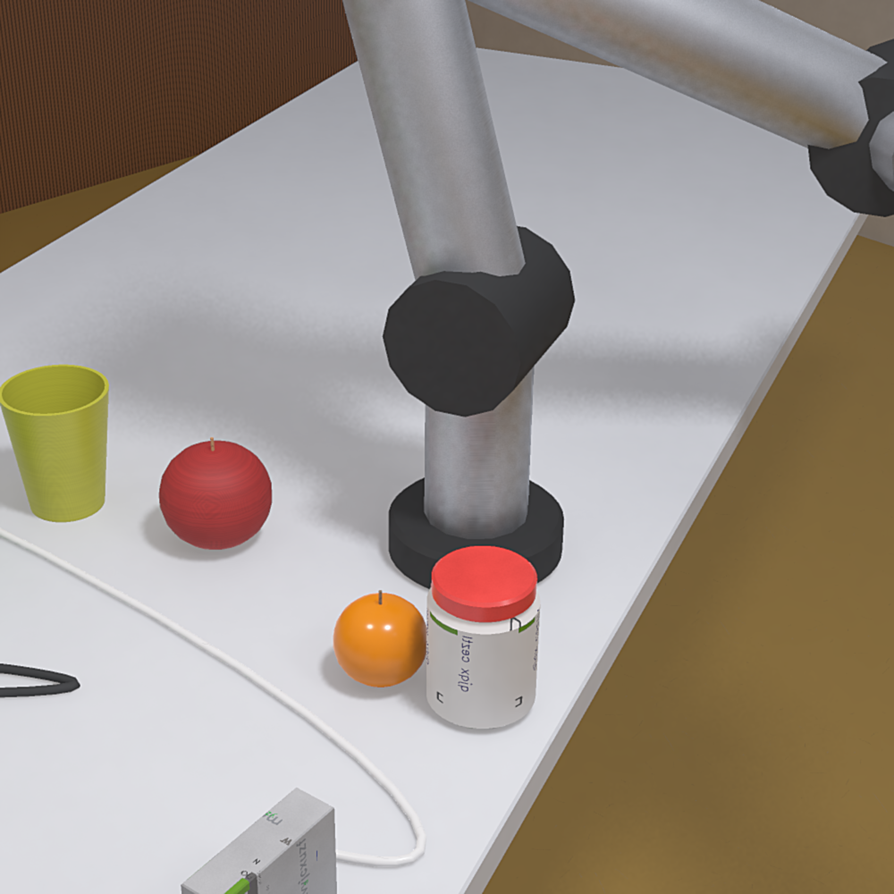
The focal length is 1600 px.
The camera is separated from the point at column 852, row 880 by 2.127 m.
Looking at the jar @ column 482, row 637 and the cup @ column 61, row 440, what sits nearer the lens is the jar.
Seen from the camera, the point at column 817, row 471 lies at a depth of 3.038 m.
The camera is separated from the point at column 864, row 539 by 2.837 m.
